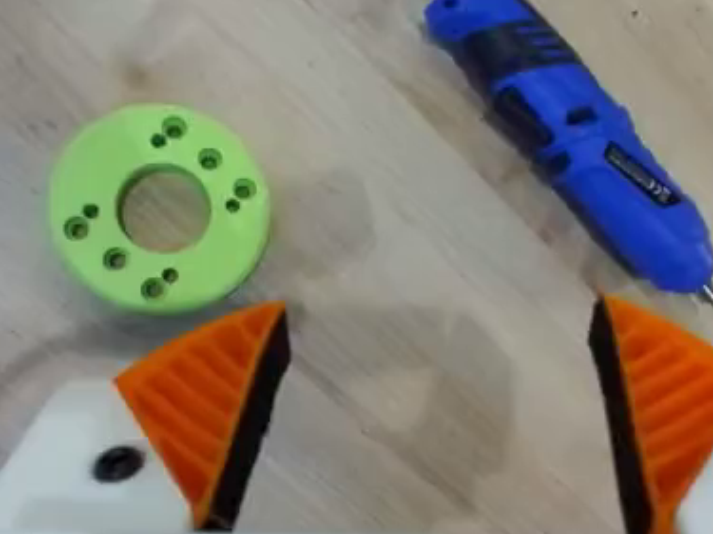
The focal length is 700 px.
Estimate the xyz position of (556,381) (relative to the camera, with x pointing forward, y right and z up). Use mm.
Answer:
(372, 109, -63)

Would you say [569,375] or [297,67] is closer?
[297,67]

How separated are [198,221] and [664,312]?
26.4 cm

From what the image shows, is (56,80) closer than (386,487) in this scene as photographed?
Yes

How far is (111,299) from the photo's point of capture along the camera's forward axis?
29.6cm

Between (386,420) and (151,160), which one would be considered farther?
(386,420)

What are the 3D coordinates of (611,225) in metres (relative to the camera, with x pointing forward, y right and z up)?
(0.353, 0.132, 0.022)

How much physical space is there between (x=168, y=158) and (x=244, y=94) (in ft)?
0.177

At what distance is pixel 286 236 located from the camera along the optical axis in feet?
1.101

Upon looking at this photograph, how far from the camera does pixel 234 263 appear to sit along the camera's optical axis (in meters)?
0.309

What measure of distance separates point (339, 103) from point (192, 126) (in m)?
0.076

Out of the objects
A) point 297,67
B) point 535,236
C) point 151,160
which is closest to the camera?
point 151,160

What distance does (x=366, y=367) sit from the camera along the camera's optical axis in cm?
34.3

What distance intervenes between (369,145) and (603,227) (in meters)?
0.130

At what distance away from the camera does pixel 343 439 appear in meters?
0.338

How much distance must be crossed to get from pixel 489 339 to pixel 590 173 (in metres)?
0.099

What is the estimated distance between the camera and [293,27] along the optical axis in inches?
13.47

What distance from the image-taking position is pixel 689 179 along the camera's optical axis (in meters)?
0.402

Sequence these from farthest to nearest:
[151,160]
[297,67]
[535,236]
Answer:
[535,236] > [297,67] > [151,160]

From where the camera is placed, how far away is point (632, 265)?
1.203 feet

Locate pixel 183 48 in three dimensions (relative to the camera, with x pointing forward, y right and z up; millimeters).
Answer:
(328, -78, 100)

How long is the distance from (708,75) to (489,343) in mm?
219

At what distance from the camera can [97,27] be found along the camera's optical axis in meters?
0.318
